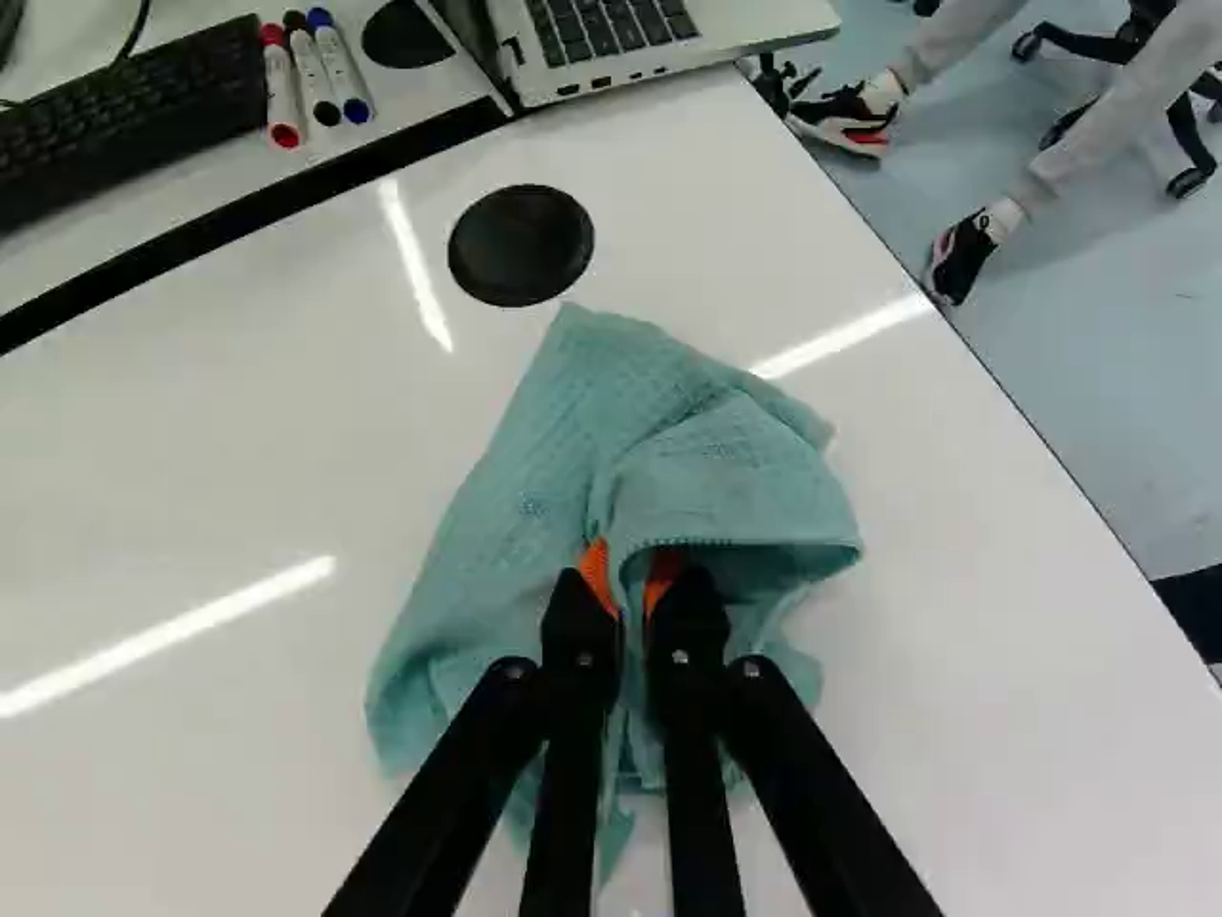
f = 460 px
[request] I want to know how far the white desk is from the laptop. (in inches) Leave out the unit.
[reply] 15.5
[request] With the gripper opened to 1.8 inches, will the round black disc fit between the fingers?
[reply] no
